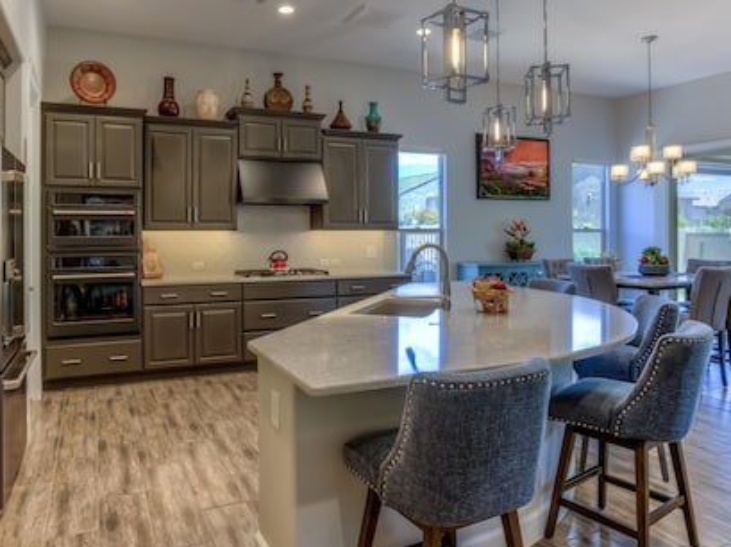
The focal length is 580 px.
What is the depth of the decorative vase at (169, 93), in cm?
545.1
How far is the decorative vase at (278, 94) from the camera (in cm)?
593.0
